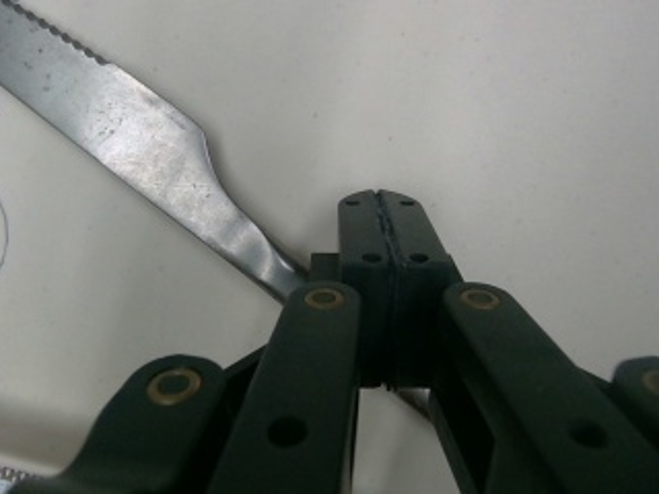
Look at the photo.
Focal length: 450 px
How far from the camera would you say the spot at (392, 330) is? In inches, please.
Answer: 3.1 in from the camera.
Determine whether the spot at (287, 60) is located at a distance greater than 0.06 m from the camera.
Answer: yep
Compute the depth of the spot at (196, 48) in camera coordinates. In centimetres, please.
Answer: Its depth is about 10.5 cm.
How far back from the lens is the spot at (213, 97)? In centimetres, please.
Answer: Looks like 10.5 cm.
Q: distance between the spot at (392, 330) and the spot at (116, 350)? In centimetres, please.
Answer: It's about 7.0 cm.
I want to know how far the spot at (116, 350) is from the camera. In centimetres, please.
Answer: 10.9 cm from the camera.
